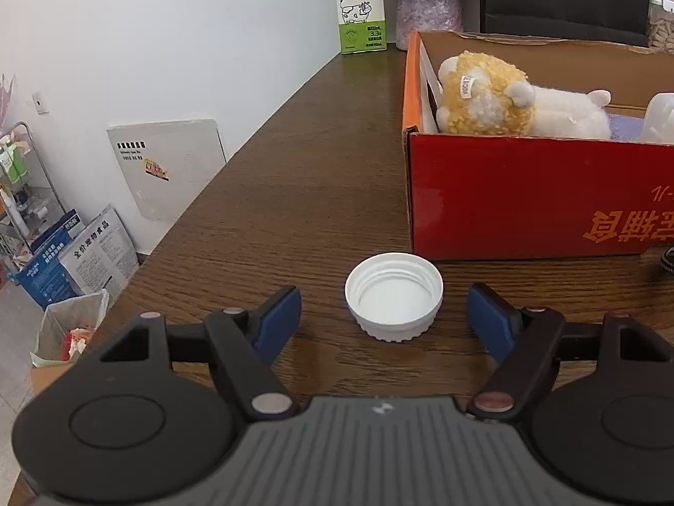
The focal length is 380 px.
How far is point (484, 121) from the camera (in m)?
0.194
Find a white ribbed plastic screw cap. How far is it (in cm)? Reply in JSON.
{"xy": [394, 302], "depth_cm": 15.7}
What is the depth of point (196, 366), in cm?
14.4
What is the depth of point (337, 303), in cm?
17.6
